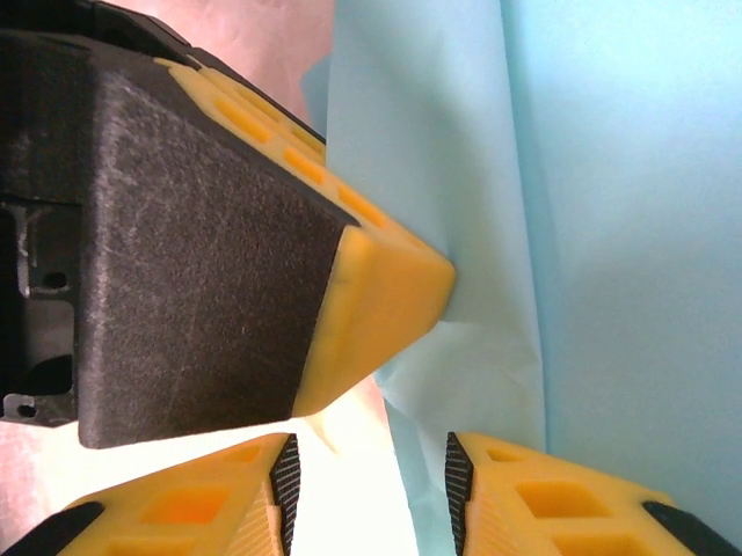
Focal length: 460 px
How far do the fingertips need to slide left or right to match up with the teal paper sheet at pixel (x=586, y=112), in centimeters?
right 4.0 centimeters

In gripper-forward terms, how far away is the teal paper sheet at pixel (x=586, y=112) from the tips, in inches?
0.8 inches

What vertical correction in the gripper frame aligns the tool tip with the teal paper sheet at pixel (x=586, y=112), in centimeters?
up 6.4 centimeters

